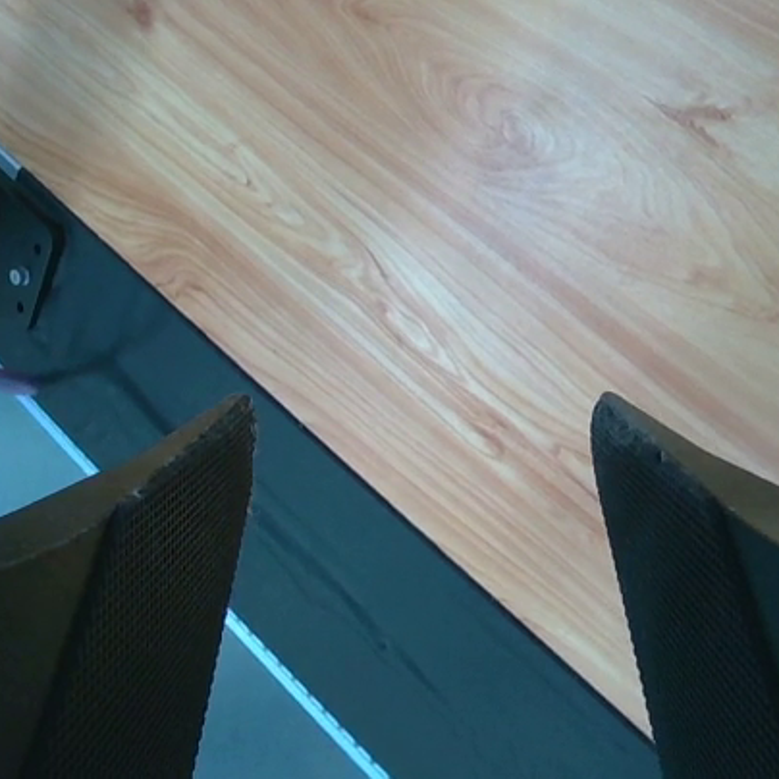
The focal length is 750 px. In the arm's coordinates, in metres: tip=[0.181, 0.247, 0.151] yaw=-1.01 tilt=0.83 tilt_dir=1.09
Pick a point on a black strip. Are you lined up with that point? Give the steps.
Black strip: at (448, 691)
Going straight down, the gripper lands at: (611, 312)
Error right in the picture ≈ -0.066 m
Error up in the picture ≈ -0.176 m
Picture right, in the arm's axes = (cos(yaw), sin(yaw)) = (cos(-1.01), sin(-1.01)) = (0.532, -0.847)
Picture up, in the arm's axes = (-sin(yaw), cos(yaw)) = (0.847, 0.532)
Move = error right * picture right + error up * picture up = -0.066 * (0.532, -0.847) + (-0.176) * (0.847, 0.532) = (-0.184, -0.038) m
Target = tip + move = (0.181, 0.247) + (-0.184, -0.038) = (-0.003, 0.209) m
Distance to move = sqrt((-0.184)^2 + (-0.038)^2) = 0.188 m
Lined up (within 0.02 m)? 0.188 >= 0.02, so no
